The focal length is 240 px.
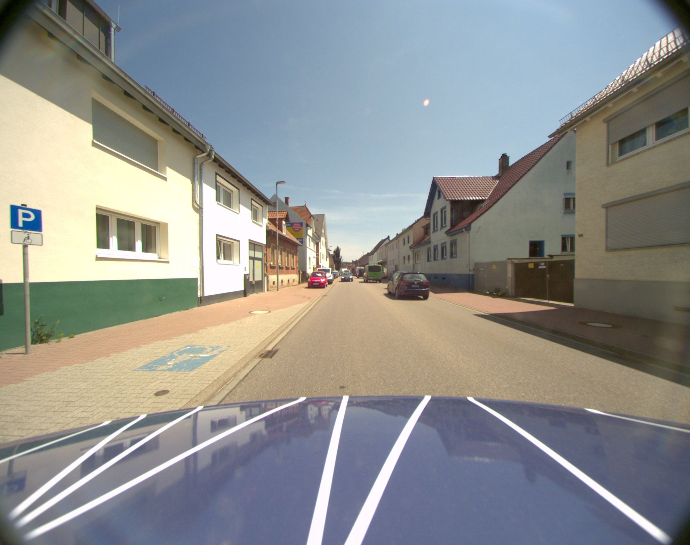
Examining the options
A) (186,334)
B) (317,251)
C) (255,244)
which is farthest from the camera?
(317,251)

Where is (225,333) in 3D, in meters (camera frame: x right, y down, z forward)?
(-3.23, 1.56, 6.49)

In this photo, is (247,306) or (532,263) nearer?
(247,306)

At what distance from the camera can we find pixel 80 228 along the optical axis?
18.4ft

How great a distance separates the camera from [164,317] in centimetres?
794

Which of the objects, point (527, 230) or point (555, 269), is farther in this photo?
point (527, 230)

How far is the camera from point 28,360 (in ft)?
14.4

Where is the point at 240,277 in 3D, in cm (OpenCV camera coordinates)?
(-576, 14, 1319)

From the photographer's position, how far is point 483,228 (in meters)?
16.1

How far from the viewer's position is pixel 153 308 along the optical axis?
7520 mm

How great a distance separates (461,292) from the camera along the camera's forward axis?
16309 mm

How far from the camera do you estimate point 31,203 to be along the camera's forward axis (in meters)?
4.75

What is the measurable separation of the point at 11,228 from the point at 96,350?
256cm

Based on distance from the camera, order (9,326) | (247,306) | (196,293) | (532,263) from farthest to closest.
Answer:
1. (532,263)
2. (247,306)
3. (196,293)
4. (9,326)

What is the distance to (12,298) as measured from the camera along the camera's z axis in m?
4.50

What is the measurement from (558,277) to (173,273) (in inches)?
574

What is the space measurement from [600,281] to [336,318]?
886cm

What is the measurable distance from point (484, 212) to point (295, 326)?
49.5 feet

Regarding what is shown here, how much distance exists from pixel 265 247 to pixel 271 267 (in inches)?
88.3

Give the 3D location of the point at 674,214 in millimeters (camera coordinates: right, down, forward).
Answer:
(8306, -1539, 6135)

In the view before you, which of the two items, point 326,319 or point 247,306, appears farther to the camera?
point 247,306

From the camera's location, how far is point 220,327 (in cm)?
716

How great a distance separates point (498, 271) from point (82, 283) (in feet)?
55.2
